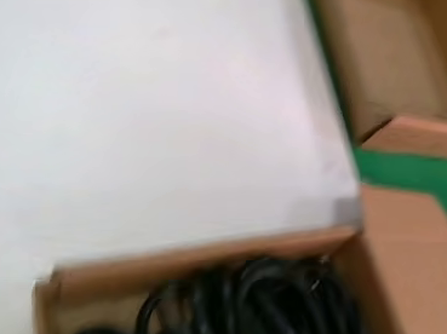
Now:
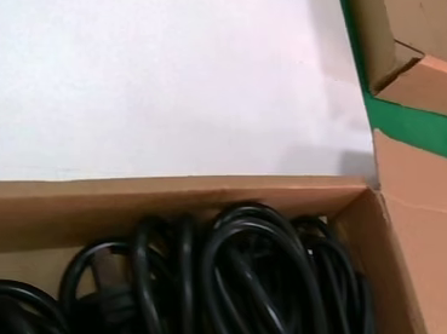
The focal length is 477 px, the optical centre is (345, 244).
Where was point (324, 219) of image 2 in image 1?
[324, 257]
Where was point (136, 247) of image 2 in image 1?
[193, 295]
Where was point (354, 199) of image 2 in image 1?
[346, 241]
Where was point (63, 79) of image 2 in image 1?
[121, 169]
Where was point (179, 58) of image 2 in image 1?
[203, 139]
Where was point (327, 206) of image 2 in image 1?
[326, 247]
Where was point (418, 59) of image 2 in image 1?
[391, 119]
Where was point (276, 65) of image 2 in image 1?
[277, 134]
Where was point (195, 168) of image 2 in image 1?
[222, 226]
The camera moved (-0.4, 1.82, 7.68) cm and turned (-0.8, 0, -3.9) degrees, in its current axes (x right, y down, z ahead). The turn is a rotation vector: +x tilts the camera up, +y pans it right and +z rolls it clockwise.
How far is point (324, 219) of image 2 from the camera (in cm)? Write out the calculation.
In image 1: (324, 257)
Lens distortion: small
Corrected for the turn = (324, 257) rotated by (0.8, 0, 3.9) degrees = (323, 249)
Disparity in y = 249 - 219 = 30 px
Pixels from centre = 249 - 244 = 5 px
Depth = (focal length * move down - pixels from centre * move ahead) / disparity = (477 * 1.82 - 5 * 7.68) / 30 = (868.14 - 38.4) / 30 = 829.74 / 30 = 27.7 cm
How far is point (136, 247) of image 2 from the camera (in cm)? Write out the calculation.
In image 1: (193, 295)
Lens distortion: small
Corrected for the turn = (193, 295) rotated by (0.8, 0, 3.9) degrees = (190, 278)
Disparity in x = 190 - 136 = 54 px
Pixels from centre = 190 - 345 = -155 px
Depth = (focal length * move right - pixels from centre * move ahead) / disparity = (477 * (-0.4) - (-155) * 7.68) / 54 = (-190.8 - (-1190.4)) / 54 = 999.6 / 54 = 18.5 cm
